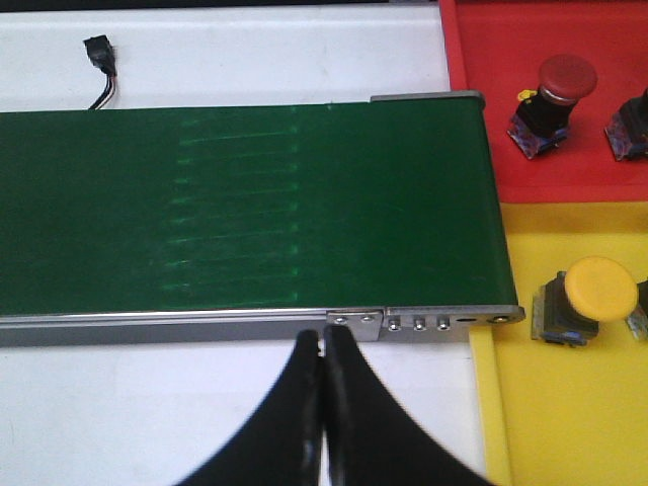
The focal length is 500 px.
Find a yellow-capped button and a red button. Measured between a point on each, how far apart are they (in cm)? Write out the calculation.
Yellow-capped button: at (601, 291), depth ~ 27.6 cm
Red button: at (568, 75), depth ~ 34.1 cm
Gap across the image ~ 13.9 cm
Depth gap = 34.1 - 27.6 = 6.5 cm
Total distance = sqrt(gap across the image**2 + depth gap**2) = sqrt(13.9**2 + 6.5**2) = 15.3 cm
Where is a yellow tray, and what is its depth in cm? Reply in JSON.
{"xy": [565, 414], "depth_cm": 32.0}
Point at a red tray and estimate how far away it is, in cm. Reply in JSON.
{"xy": [498, 41], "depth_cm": 46.0}
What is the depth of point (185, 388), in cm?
33.8
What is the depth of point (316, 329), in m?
0.32
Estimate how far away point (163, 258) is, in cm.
30.5
